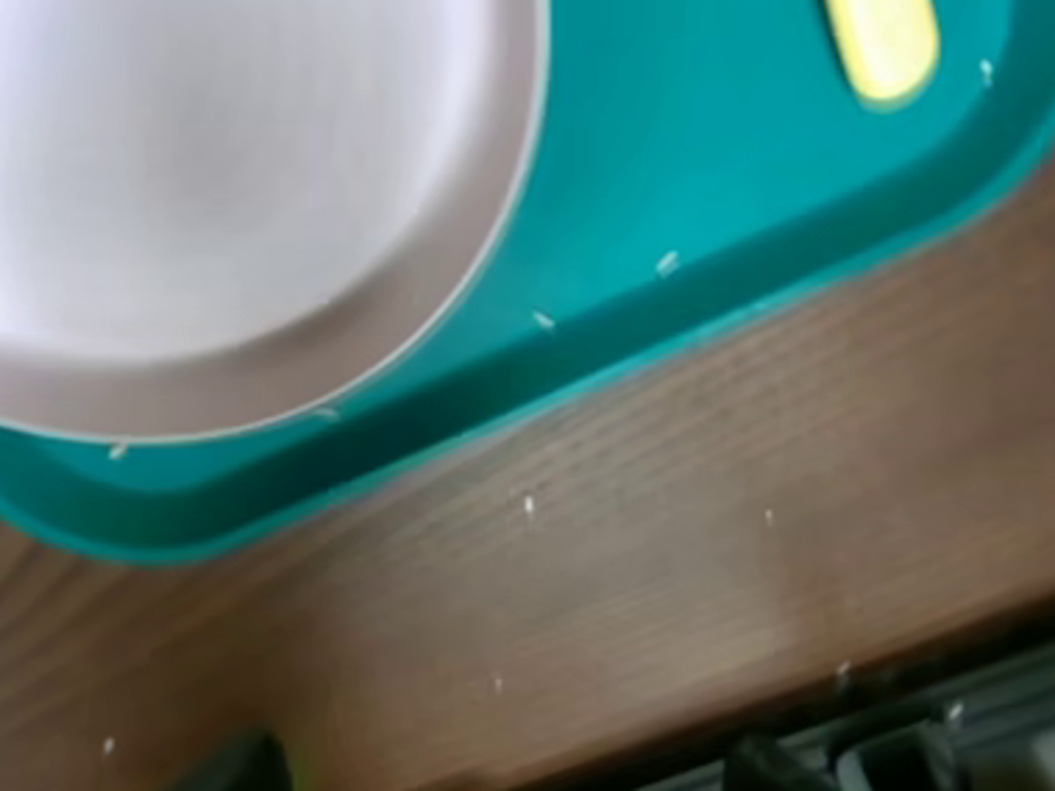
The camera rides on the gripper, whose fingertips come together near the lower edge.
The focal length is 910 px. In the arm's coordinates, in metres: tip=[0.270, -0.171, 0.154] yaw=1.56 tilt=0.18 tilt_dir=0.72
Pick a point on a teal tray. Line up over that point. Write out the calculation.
Teal tray: at (719, 160)
Where the gripper would land: (433, 257)
Offset right in the picture: about 0.072 m
Offset up in the picture: about 0.017 m
Picture right, in the arm's axes = (cos(yaw), sin(yaw)) = (cos(1.56), sin(1.56)) = (0.011, 1.000)
Picture up, in the arm's axes = (-sin(yaw), cos(yaw)) = (-1.000, 0.011)
Move = offset right * picture right + offset up * picture up = 0.072 * (0.011, 1.000) + 0.017 * (-1.000, 0.011) = (-0.016, 0.072) m
Goal = tip + move = (0.270, -0.171) + (-0.016, 0.072) = (0.254, -0.099) m
Distance to move = sqrt((-0.016)^2 + 0.072^2) = 0.074 m
Lined up to begin with (within 0.02 m)? 0.074 >= 0.02, so no
